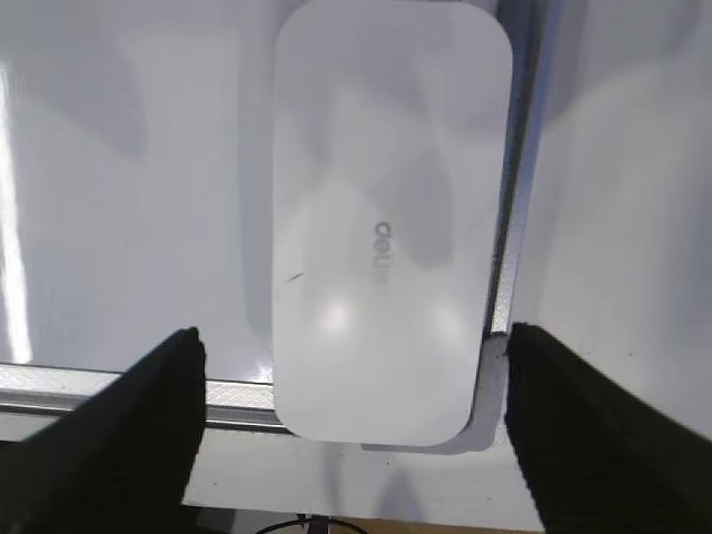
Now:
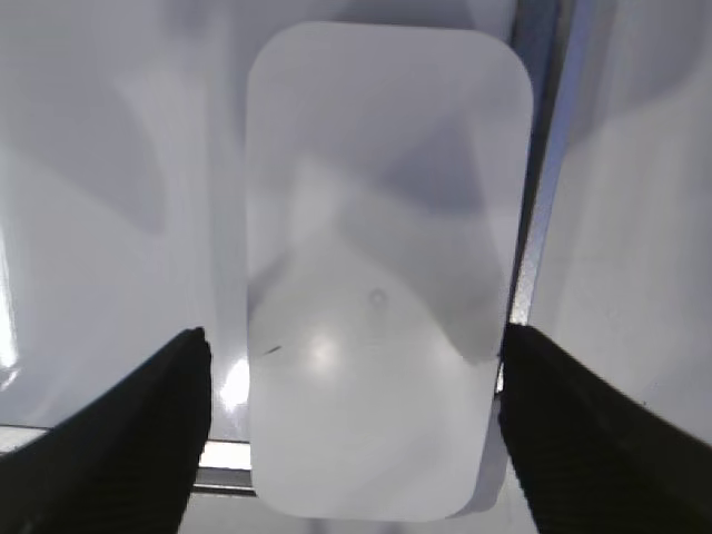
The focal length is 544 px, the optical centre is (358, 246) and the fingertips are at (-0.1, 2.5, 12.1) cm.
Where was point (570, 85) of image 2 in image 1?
[548, 53]
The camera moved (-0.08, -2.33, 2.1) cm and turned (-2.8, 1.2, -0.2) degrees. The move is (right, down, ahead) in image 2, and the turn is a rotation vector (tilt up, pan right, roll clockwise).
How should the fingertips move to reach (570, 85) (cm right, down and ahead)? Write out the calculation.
Match in image 1: (548, 53)
Lens distortion: small
Corrected for the turn = (548, 53) rotated by (2.8, -1.2, 0.2) degrees = (539, 25)
Disparity in y = 25 - 85 = -60 px
Pixels from centre = 25 - 246 = -221 px
Depth = (focal length * move down - pixels from centre * move ahead) / disparity = (544 * (-2.33) - (-221) * 2.1) / (-60) = (-1267.52 - (-464.1)) / (-60) = -803.42 / (-60) = 13.4 cm
Right of the camera = (x - centre x) * depth / focal length = (570 - 358) * 13.4 / 544 = 5.2 cm
Down from the camera = (y - centre y) * depth / focal length = (85 - 246) * 13.4 / 544 = -4.0 cm
From the fingertips = (right, down, depth) - fingertips = (5.2, -4.0, 13.4) - (-0.1, 2.5, 12.1) = (5.3, -6.5, 1.3) cm
Between the fingers? no
